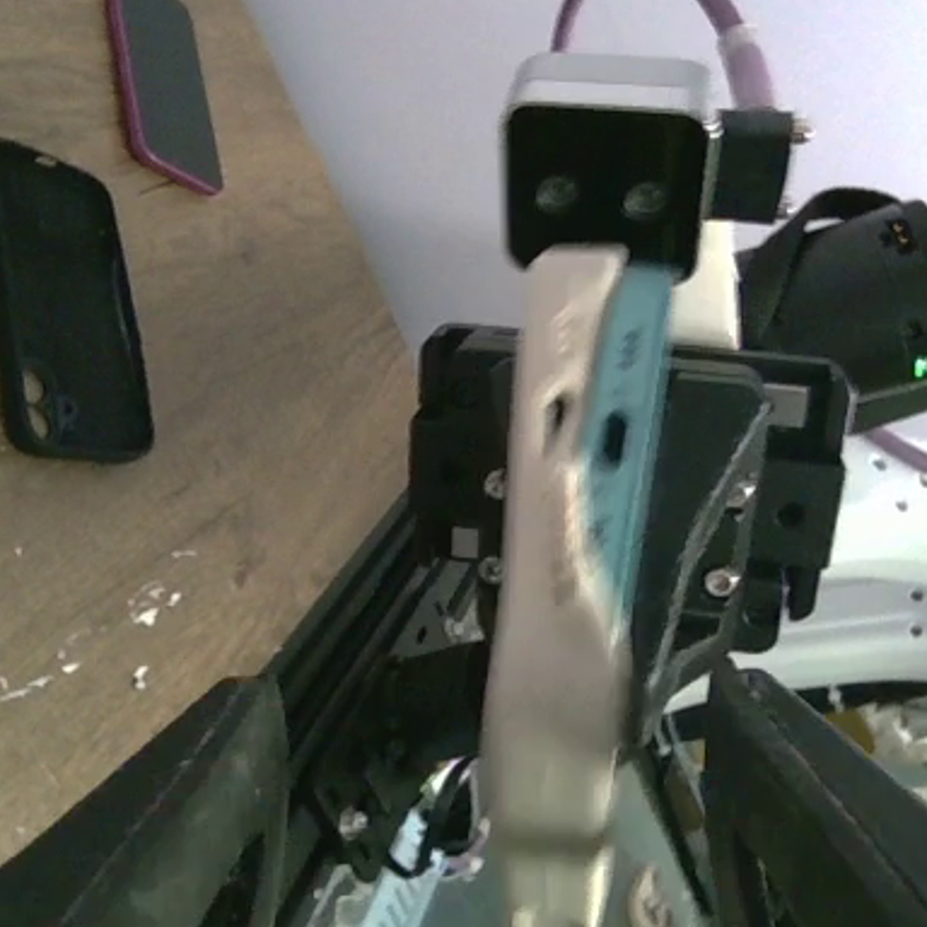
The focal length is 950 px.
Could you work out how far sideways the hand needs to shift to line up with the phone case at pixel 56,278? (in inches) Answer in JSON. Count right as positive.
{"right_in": -7.9}

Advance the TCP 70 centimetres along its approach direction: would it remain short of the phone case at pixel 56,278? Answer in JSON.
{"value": false}

